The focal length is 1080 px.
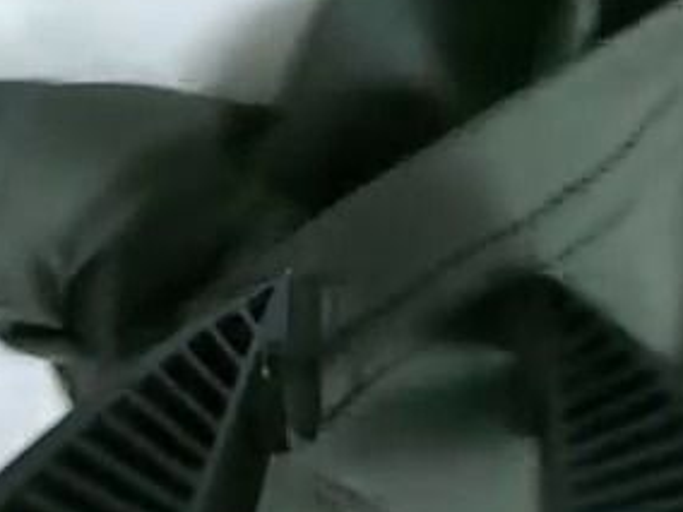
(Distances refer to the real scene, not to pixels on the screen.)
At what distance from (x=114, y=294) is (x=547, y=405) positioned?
8.1 cm

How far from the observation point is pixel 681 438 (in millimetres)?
101

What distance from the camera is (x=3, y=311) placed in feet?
0.56

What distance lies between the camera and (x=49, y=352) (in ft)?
0.57

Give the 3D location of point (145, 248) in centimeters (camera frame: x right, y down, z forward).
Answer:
(-3.0, -0.1, 16.6)

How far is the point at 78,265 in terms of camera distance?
0.16 m

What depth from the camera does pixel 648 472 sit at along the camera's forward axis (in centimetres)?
9.7

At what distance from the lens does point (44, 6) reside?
175mm

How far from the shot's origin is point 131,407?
10.8 cm

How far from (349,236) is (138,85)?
0.06m

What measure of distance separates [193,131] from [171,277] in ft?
0.07

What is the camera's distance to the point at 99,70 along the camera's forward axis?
0.587 ft

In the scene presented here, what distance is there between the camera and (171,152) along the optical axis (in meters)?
0.16

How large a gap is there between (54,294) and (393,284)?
0.06 meters

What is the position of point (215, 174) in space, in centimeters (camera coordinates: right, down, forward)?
(-1.9, -1.2, 16.6)

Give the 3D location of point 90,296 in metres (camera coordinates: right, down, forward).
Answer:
(-0.038, 0.006, 0.166)
